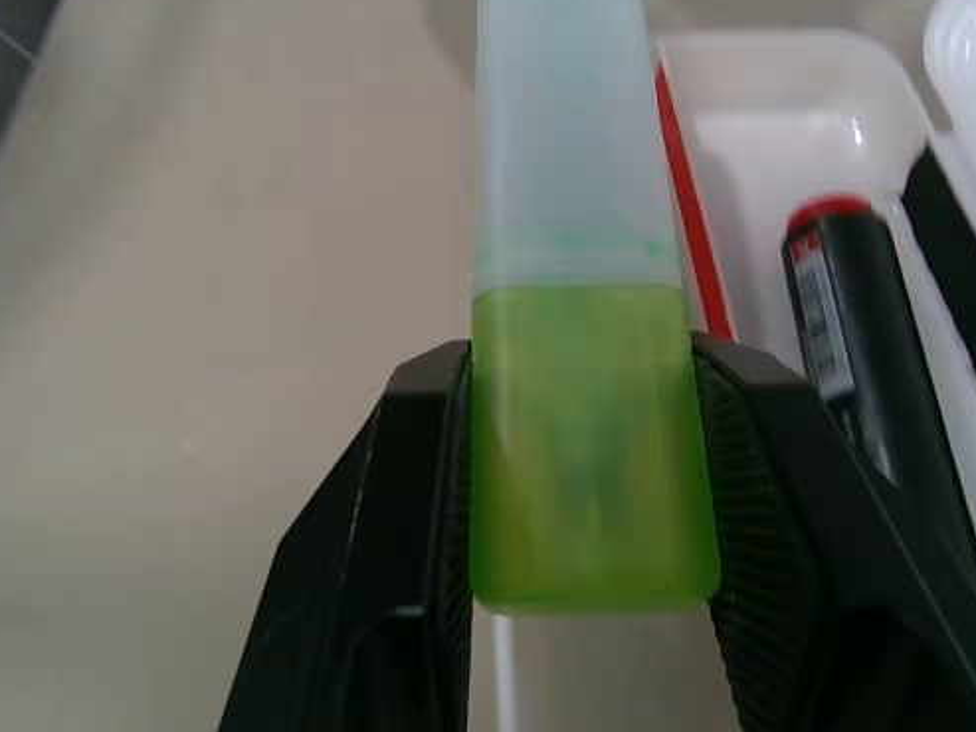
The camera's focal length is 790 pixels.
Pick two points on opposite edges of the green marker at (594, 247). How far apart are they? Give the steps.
True size ≈ 2.5 cm
Endpoints: (478, 247), (676, 247)
Apparent size = 676 - 478 = 198 px
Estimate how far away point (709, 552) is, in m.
0.079
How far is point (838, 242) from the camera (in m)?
0.149
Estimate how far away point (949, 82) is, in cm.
16.6
